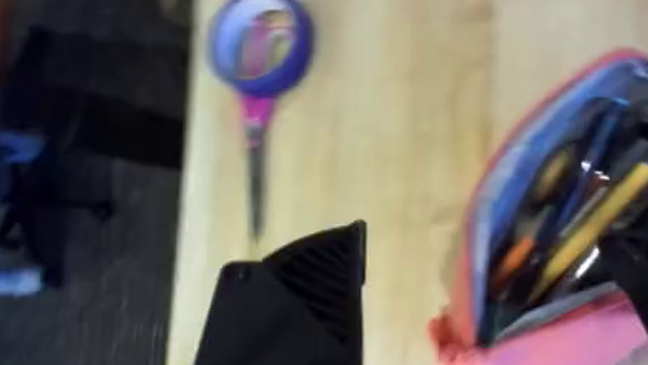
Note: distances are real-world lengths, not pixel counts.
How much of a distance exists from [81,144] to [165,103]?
73.2 cm

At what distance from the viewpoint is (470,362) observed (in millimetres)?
255

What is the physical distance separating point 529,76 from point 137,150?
4.123ft

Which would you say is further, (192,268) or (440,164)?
(192,268)

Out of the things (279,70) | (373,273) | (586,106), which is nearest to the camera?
(586,106)

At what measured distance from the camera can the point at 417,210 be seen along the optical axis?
0.395m

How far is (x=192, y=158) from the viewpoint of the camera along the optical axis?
21.62 inches

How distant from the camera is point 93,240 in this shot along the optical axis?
2143 millimetres

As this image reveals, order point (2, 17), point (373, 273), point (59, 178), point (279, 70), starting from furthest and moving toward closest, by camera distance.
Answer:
point (59, 178) > point (2, 17) > point (279, 70) > point (373, 273)

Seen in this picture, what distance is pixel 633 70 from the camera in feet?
0.860

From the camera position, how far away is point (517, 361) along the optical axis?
0.251 metres

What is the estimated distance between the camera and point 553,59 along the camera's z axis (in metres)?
0.357

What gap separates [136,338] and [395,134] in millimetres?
1756

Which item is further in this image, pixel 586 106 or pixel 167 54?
pixel 167 54

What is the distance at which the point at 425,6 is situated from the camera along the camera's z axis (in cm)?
42.4

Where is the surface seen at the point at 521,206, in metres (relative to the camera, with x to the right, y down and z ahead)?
(0.111, 0.013, 0.283)

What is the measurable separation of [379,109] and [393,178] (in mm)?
62

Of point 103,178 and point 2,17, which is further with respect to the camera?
point 103,178

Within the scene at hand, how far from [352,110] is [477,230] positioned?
0.216 m

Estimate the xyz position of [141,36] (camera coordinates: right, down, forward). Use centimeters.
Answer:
(-71.9, -57.7, 216.8)

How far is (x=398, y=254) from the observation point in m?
0.398

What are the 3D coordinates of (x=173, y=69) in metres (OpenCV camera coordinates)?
(-0.561, -0.421, 2.026)

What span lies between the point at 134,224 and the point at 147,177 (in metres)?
0.184
